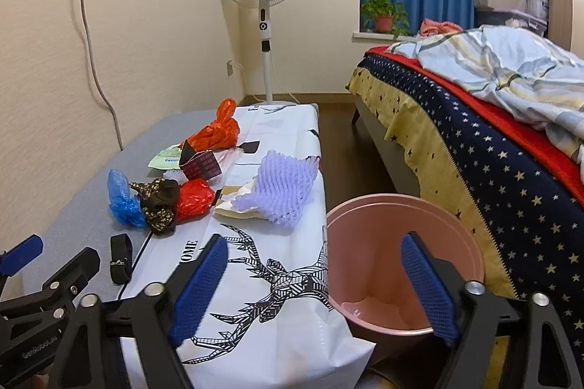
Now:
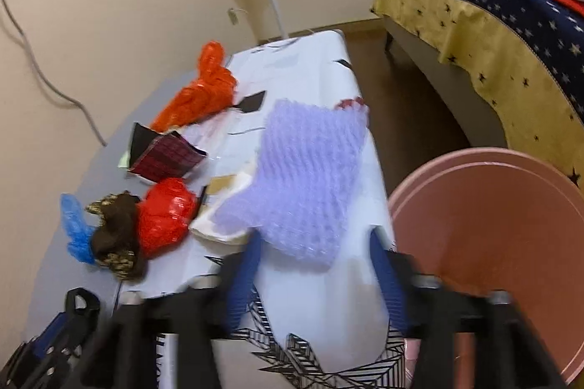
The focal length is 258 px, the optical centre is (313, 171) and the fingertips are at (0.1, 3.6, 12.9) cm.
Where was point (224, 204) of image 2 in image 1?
[238, 196]
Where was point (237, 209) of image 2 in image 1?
[245, 200]
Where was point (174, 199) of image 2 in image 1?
[204, 190]
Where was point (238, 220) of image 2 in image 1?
[246, 205]
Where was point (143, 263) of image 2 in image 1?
[174, 224]
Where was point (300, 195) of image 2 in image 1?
[279, 198]
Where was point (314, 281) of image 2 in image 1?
[283, 238]
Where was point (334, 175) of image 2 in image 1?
[298, 190]
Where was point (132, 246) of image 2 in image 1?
[173, 210]
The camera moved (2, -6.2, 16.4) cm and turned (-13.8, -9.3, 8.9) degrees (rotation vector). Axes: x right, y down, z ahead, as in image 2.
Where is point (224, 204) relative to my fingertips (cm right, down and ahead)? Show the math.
Same point in image 1: (238, 196)
Lens distortion: small
Corrected for the turn = (238, 196) rotated by (13.8, 9.3, -8.9) degrees = (282, 142)
Parallax in y = 142 - 204 = -62 px
Pixels from centre = 142 - 171 = -29 px
Depth = (focal length · move down - pixels from centre · move ahead) / parallax = (258 · (-6.2) - (-29) · 16.4) / (-62) = (-1599.6 - (-475.6)) / (-62) = -1124 / (-62) = 18.1 cm
Right of the camera ≈ -6.6 cm
Down from the camera ≈ 2.4 cm
Offset = (right, down, depth) - fingertips = (-6.6, 2.4, 18.1) - (0.1, 3.6, 12.9) = (-6.7, -1.2, 5.2) cm
Would closing now pinch that exact spot? no
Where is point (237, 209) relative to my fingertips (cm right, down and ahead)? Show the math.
Same point in image 1: (245, 200)
Lens distortion: small
Corrected for the turn = (245, 200) rotated by (13.8, 9.3, -8.9) degrees = (289, 144)
Parallax in y = 144 - 209 = -65 px
Pixels from centre = 144 - 171 = -27 px
Depth = (focal length · move down - pixels from centre · move ahead) / parallax = (258 · (-6.2) - (-27) · 16.4) / (-65) = (-1599.6 - (-442.8)) / (-65) = -1156.8 / (-65) = 17.8 cm
Right of the camera ≈ -5.5 cm
Down from the camera ≈ 2.7 cm
Offset = (right, down, depth) - fingertips = (-5.5, 2.7, 17.8) - (0.1, 3.6, 12.9) = (-5.6, -0.9, 4.9) cm
Would closing now pinch that exact spot? no
